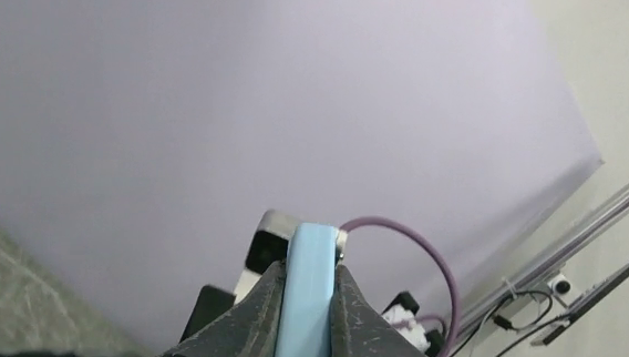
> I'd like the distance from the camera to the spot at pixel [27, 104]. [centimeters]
71.5 cm
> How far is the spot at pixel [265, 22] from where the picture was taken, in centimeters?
72.7 cm
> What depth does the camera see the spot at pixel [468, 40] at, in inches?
31.9 in
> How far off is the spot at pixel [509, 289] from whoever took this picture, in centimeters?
83.3 cm
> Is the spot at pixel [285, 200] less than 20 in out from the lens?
no
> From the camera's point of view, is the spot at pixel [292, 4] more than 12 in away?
yes
